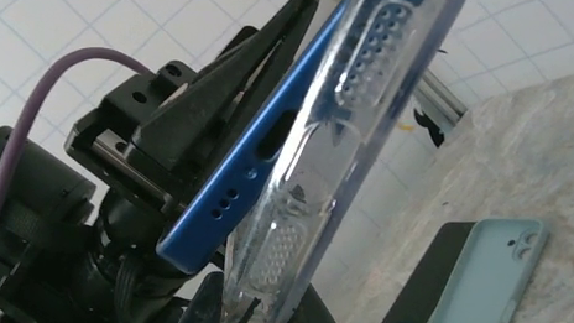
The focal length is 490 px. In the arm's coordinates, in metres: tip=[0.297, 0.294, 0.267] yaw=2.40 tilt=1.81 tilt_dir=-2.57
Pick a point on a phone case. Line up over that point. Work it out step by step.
Phone case: pixel (372, 72)
Going straight down, the gripper lands at: (257, 297)
Offset right in the image ≈ 0.041 m
Offset up in the image ≈ -0.034 m (as if seen from straight overhead; perspective puts the point's pixel above the landing spot)
Image right, in the arm's axes = (cos(yaw), sin(yaw)) = (cos(2.40), sin(2.40)) = (-0.737, 0.675)
Image up, in the arm's axes = (-sin(yaw), cos(yaw)) = (-0.675, -0.737)
Move = offset right × image right + offset up × image up = 0.041 × (-0.737, 0.675) + (-0.034) × (-0.675, -0.737) = (-0.007, 0.053) m
Target = tip + move = (0.297, 0.294) + (-0.007, 0.053) = (0.290, 0.347) m
Length of the move = √((-0.007)² + 0.053²) = 0.053 m
Lined up before moving (within 0.02 m)? 0.053 ≥ 0.02, so no
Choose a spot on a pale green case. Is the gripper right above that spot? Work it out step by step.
Pale green case: pixel (484, 291)
Going straight down, the gripper lands at: (257, 297)
Offset right in the image ≈ 0.027 m
Offset up in the image ≈ 0.331 m
Image right, in the arm's axes = (cos(yaw), sin(yaw)) = (cos(2.40), sin(2.40)) = (-0.737, 0.675)
Image up, in the arm's axes = (-sin(yaw), cos(yaw)) = (-0.675, -0.737)
Move = offset right × image right + offset up × image up = 0.027 × (-0.737, 0.675) + 0.331 × (-0.675, -0.737) = (-0.243, -0.226) m
Target = tip + move = (0.297, 0.294) + (-0.243, -0.226) = (0.054, 0.068) m
Length of the move = √((-0.243)² + (-0.226)²) = 0.332 m
Lined up (within 0.02 m)? 0.332 ≥ 0.02, so no
